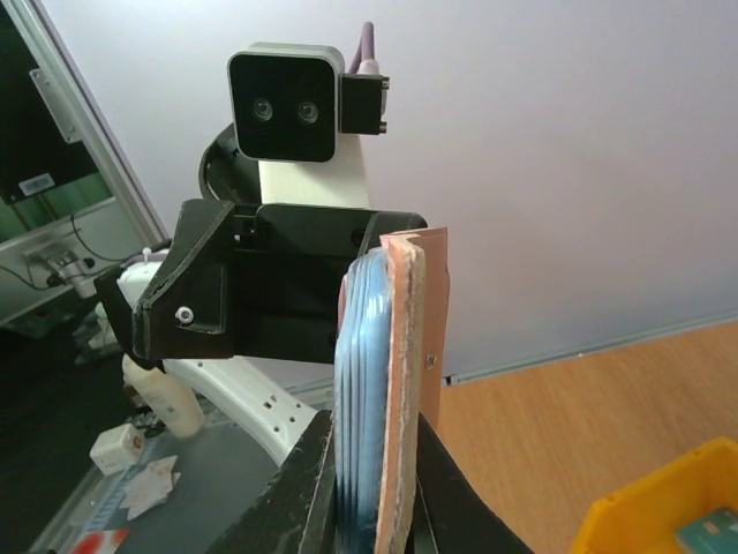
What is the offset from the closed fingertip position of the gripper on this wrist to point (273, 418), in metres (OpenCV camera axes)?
(-0.093, 0.111, 0.359)

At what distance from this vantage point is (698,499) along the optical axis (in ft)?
1.33

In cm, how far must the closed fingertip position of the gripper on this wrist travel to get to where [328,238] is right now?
10.5

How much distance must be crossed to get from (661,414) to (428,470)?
59.4 centimetres

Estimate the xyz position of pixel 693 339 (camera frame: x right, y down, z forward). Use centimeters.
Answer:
(45.3, 9.1, 62.0)

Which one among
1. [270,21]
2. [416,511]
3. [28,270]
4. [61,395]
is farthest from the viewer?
[61,395]

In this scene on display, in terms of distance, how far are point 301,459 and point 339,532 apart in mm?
12

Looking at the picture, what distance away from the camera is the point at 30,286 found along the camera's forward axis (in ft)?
2.59

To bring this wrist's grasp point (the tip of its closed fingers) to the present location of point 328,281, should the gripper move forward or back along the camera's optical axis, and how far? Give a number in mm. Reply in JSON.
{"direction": "forward", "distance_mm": 97}

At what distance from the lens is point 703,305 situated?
70.1 centimetres

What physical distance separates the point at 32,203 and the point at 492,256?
0.77m

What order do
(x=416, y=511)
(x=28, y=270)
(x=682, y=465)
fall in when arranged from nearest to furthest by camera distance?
(x=416, y=511)
(x=682, y=465)
(x=28, y=270)

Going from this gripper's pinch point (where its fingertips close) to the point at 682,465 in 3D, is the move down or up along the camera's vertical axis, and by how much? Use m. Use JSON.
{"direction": "down", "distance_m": 0.134}

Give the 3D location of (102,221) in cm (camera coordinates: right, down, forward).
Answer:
(-47.8, -9.5, 81.5)

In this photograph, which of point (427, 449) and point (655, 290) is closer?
point (427, 449)

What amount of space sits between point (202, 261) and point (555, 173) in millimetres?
594

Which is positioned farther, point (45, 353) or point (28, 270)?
point (45, 353)

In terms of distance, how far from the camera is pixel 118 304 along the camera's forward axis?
449 mm

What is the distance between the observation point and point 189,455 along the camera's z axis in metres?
0.75

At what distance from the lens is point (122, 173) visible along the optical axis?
26.41 inches

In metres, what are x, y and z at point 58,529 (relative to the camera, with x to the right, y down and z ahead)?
(-0.480, 0.398, 0.700)

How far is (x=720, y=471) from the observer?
39.8cm

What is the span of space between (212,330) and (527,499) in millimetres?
459

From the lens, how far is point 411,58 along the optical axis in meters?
0.58

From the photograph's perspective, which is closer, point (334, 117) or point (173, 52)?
point (334, 117)

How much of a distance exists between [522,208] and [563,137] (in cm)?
10.8

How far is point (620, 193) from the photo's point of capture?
63.7cm
